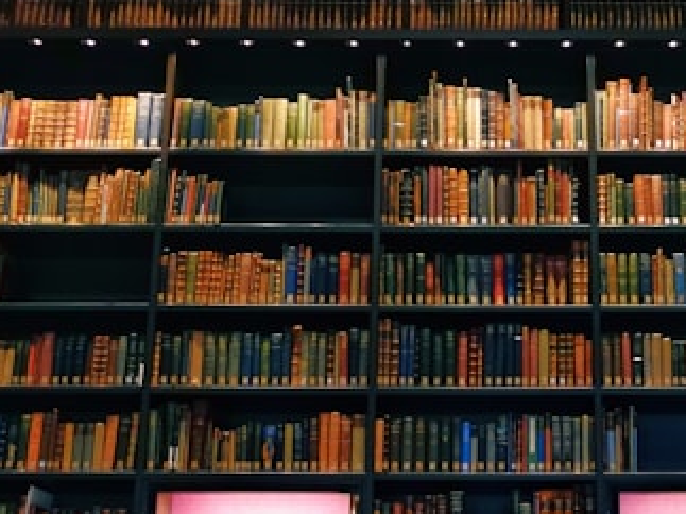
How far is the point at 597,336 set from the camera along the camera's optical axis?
511 centimetres

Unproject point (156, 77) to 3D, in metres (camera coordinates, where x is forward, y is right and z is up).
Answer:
(6.15, -0.89, 0.86)

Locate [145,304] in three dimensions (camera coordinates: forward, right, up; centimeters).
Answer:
(542, -85, -22)

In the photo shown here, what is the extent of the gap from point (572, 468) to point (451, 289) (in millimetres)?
966

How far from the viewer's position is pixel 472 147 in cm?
551

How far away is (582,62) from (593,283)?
47.4 inches

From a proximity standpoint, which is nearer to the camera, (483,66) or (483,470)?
(483,470)

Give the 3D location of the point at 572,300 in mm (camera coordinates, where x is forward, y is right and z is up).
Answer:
(5230, 1015, -191)

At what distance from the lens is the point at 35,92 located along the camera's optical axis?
6277 millimetres

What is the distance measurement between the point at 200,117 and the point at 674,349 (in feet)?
7.90

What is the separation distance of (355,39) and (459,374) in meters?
1.66

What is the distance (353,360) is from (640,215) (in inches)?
56.5

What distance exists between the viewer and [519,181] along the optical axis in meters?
5.44

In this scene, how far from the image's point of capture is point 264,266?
18.0 ft

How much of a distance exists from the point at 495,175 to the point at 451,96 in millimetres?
434

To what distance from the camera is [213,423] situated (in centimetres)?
538

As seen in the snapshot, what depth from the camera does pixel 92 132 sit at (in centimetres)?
581

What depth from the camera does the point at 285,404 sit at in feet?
18.1

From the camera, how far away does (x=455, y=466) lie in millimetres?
5043
